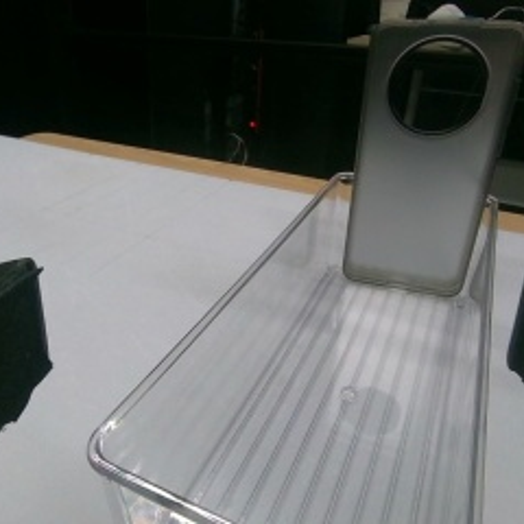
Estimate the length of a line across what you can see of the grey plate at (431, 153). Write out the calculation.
Physical span ≈ 7.9 cm
Opposite edges: (358, 141), (494, 160)
Span in the image = sqrt((494 - 358)^2 + (160 - 141)^2) = 137 px
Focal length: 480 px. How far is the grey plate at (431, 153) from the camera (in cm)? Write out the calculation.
Depth = focal length * physical span / span in the image = 480 * 7.9 / 137 = 27.7 cm
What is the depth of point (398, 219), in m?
0.311
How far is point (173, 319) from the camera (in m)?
0.302
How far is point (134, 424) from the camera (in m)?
0.159
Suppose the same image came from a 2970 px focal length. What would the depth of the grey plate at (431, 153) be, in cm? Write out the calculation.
Depth = focal length * physical span / span in the image = 2970 * 7.9 / 137 = 171.3 cm
